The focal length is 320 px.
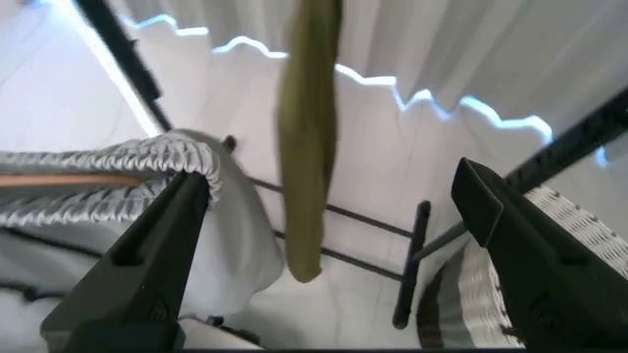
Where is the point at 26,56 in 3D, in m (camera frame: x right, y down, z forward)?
(-1.196, -0.506, 1.297)

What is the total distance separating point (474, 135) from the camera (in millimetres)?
1201

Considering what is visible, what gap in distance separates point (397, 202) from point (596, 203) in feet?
2.40

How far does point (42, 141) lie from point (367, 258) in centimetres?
122.9

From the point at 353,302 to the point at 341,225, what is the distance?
0.795ft

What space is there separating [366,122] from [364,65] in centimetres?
22.9

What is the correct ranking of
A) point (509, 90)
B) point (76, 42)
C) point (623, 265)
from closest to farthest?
point (623, 265) → point (509, 90) → point (76, 42)

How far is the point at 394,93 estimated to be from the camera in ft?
4.24

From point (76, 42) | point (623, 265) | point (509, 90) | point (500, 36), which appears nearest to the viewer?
point (623, 265)

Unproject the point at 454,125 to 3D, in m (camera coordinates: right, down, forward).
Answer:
(0.552, -0.203, 1.223)

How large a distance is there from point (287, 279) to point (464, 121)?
0.90 m

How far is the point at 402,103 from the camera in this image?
1.27 m

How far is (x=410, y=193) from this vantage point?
43.44 inches

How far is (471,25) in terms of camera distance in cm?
94.0

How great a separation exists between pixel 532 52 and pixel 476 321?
0.85 metres

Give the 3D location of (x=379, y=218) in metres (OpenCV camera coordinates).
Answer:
(0.223, 0.138, 1.064)

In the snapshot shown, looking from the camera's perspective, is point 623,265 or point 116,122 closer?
point 623,265

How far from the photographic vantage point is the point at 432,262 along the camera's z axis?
99.6 centimetres

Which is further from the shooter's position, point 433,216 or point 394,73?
point 394,73

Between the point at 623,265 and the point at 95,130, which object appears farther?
the point at 95,130

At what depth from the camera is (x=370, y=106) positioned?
4.141 feet

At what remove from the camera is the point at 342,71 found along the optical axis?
1301mm

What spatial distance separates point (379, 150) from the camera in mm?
1176
